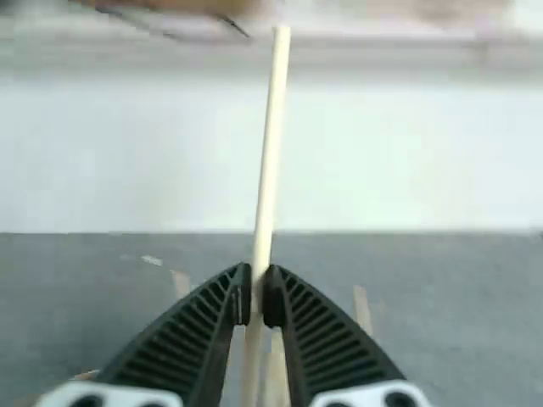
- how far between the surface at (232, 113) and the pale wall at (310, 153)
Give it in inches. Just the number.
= 4
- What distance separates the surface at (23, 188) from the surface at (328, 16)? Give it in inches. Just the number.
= 15
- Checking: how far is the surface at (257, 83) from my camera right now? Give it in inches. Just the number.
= 14
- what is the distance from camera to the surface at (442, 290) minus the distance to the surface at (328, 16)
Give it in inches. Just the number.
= 5
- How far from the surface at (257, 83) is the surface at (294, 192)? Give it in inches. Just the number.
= 6
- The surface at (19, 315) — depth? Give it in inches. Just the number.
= 17
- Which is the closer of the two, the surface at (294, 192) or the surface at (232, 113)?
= surface at (232, 113)
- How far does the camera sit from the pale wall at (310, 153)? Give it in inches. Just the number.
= 17
